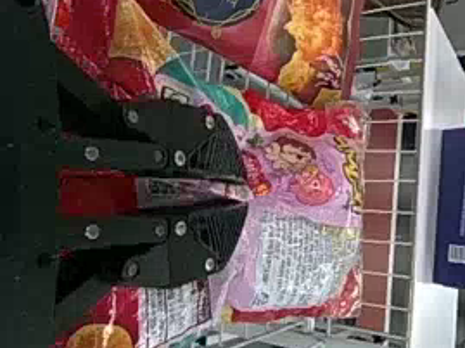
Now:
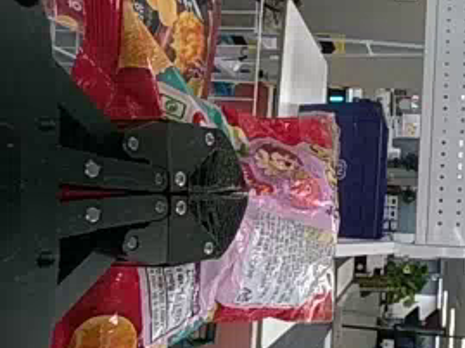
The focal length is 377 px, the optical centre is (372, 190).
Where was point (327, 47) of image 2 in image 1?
out of view
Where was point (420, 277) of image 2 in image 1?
out of view
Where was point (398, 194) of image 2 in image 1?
out of view
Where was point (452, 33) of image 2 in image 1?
out of view
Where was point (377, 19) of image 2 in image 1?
out of view
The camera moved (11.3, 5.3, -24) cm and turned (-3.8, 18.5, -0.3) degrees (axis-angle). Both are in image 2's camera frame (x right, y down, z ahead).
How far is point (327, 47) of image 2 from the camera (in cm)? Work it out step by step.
Match in image 1: out of view, so can't triangulate
Depth ≈ 224.2 cm
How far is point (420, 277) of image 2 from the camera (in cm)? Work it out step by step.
Match in image 1: out of view, so can't triangulate
Depth ≈ 951.2 cm
